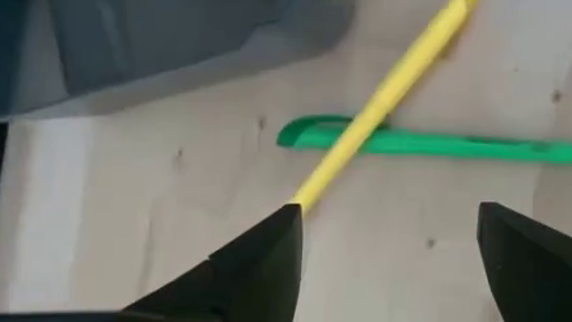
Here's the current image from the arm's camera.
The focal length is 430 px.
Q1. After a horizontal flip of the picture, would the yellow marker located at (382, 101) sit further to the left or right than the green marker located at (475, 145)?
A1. Right.

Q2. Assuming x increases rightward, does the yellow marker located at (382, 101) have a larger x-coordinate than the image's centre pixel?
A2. Yes.

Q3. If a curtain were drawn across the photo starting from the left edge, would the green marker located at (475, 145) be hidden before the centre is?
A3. No.

